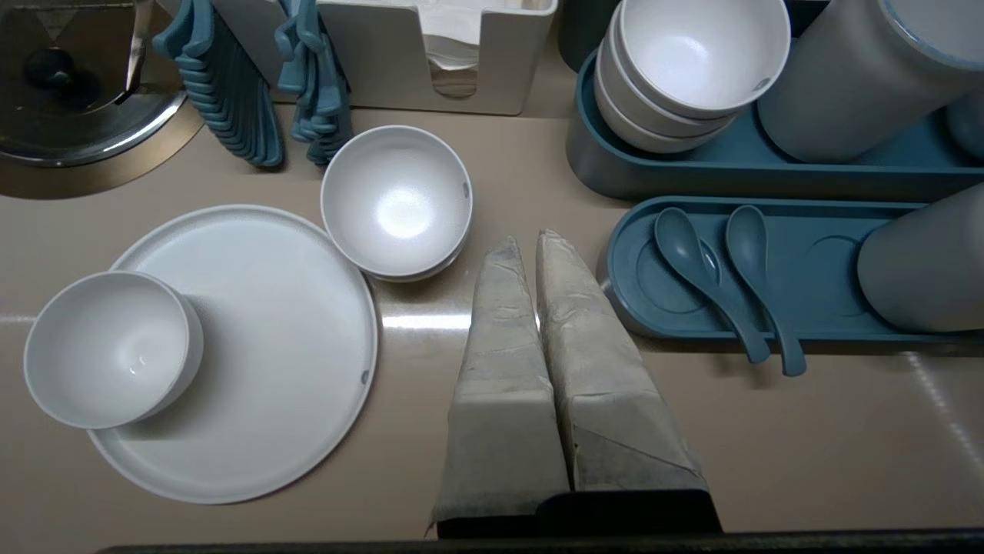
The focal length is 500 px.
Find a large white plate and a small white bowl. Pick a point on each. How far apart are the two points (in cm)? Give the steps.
Large white plate: at (264, 412), depth ≈ 41.8 cm
Small white bowl: at (702, 48), depth ≈ 33.6 cm
Gap across the image ≈ 43.1 cm
Depth gap = 41.8 - 33.6 = 8.2 cm
Distance = √(gap across the image² + depth gap²) = √(43.1² + 8.2²) = 43.9 cm
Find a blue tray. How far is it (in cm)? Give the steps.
Pixel: (818, 228)
Opposite edges: (790, 324), (792, 200)
Span in pixels = √((792 - 790)² + (324 - 200)²) = 124 px
Physical span ≈ 10.7 cm
Depth = focal length × physical span / span in pixels = 500 × 10.7 / 124 = 43.1 cm
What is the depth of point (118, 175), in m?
0.46
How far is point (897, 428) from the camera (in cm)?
44.1
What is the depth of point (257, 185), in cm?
46.3
